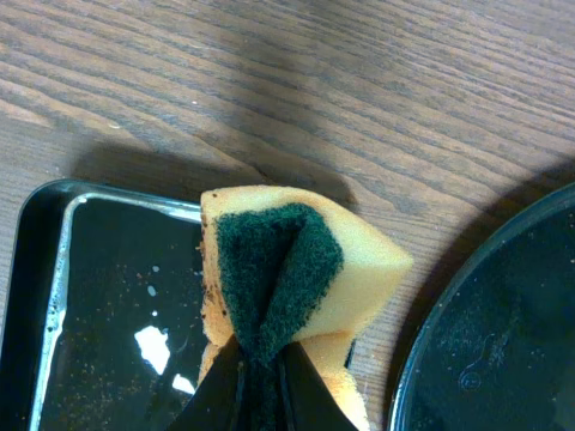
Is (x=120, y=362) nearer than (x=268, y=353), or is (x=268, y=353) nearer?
(x=268, y=353)

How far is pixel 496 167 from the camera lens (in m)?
0.266

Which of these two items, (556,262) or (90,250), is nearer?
(90,250)

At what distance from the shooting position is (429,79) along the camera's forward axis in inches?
10.02

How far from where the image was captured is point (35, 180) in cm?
22.5

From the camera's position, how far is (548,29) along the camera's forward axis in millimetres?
263

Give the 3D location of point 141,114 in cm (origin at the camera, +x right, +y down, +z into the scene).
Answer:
(-8.9, -6.1, 23.0)

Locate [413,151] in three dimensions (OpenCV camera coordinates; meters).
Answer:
(0.081, -0.041, 0.257)

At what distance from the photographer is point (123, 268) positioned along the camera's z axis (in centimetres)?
23.4

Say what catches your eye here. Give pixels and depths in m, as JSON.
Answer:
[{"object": "yellow sponge", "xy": [283, 269], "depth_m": 0.092}, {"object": "rectangular black tray", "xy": [91, 313], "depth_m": 0.232}]

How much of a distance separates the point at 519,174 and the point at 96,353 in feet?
0.980

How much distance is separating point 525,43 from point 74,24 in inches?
11.15

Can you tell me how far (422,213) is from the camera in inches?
10.30

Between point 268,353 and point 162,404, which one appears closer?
point 268,353

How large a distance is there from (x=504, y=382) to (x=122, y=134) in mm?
301

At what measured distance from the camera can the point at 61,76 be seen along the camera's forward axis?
22.2cm

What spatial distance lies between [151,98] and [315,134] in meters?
0.103

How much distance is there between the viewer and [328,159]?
24.9cm
